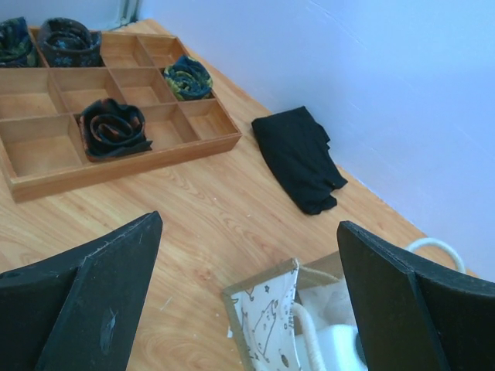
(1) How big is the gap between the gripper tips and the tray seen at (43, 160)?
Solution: 14.7 inches.
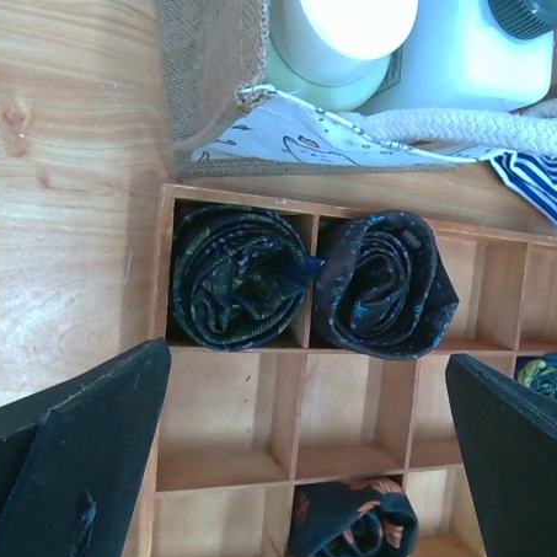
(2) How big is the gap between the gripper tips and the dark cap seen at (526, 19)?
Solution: 5.7 inches.
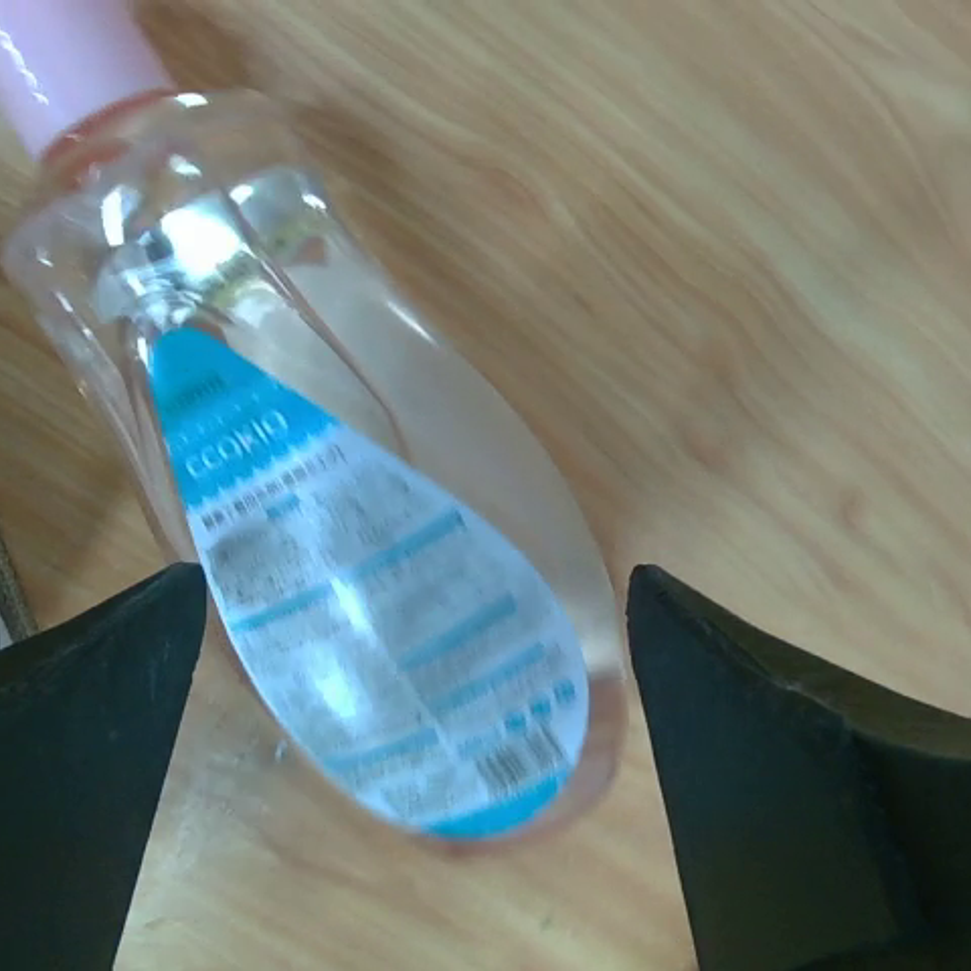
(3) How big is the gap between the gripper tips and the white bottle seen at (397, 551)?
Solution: 0.3 inches.
